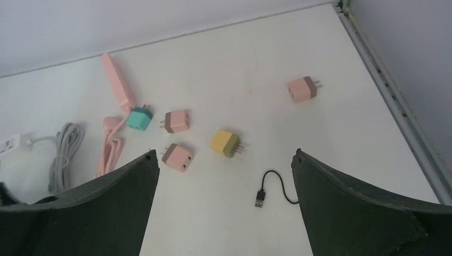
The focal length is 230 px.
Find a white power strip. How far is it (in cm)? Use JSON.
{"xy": [16, 146], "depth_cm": 52.9}
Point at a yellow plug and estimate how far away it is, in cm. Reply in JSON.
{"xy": [225, 143], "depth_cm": 42.0}
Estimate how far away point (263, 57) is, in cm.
55.1
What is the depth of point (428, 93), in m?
0.387
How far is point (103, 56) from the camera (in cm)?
62.5
